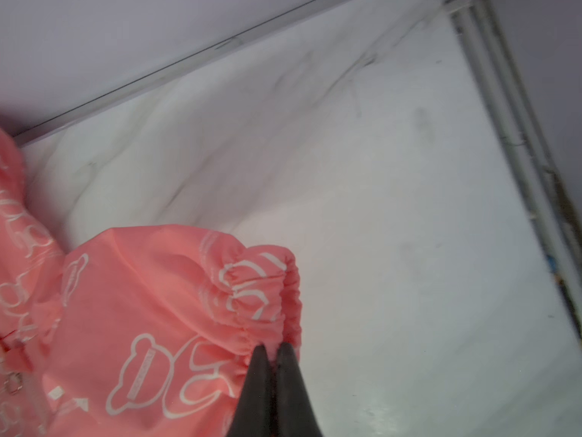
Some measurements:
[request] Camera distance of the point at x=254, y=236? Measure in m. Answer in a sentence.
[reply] The camera sees the point at x=254, y=236 at a depth of 0.26 meters.
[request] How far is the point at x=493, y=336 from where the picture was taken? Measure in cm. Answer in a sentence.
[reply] The z-distance from the camera to the point at x=493, y=336 is 25 centimeters.
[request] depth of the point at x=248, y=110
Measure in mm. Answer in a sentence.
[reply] The point at x=248, y=110 is at a depth of 264 millimeters.
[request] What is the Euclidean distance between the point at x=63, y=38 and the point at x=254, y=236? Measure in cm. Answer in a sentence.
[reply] A string stretched from the point at x=63, y=38 to the point at x=254, y=236 would measure 26 centimeters.
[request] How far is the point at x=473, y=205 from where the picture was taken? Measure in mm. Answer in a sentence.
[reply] Seen from the camera, the point at x=473, y=205 lies at a depth of 251 millimeters.
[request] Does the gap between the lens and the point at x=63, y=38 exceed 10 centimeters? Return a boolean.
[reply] True
